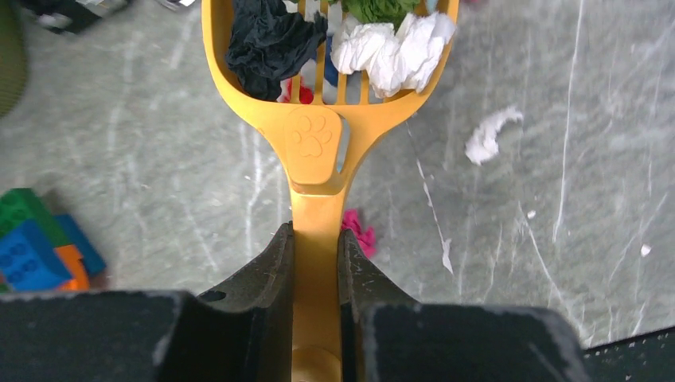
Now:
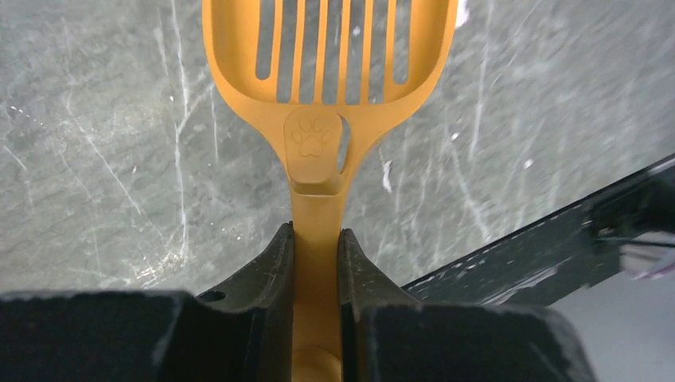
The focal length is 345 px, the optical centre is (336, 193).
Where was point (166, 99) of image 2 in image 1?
[243, 178]
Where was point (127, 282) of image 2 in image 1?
hidden
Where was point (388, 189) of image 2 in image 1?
[449, 268]
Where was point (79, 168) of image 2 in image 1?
[178, 231]
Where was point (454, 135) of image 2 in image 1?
[531, 214]
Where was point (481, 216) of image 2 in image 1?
[576, 310]
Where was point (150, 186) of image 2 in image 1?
[225, 249]
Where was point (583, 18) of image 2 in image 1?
out of view
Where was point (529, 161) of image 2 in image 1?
[646, 247]
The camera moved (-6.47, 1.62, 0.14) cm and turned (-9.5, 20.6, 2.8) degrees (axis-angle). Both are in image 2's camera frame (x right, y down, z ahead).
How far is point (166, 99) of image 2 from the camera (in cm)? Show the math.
Match in image 1: (243, 178)
Lens distortion: small
Corrected for the turn = (243, 178) rotated by (9.5, -20.6, -2.8) degrees = (81, 120)
Shift in x = 81 - 166 = -85 px
Pixels from centre = 81 - 336 = -255 px
Depth = (focal length * move right - pixels from centre * move ahead) / shift = (345 * (-6.47) - (-255) * 0.14) / (-85) = (-2232.15 - (-35.7)) / (-85) = -2196.45 / (-85) = 25.8 cm
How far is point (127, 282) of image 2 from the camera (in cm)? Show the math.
Match in image 1: hidden, so can't triangulate
Depth: about 28.2 cm
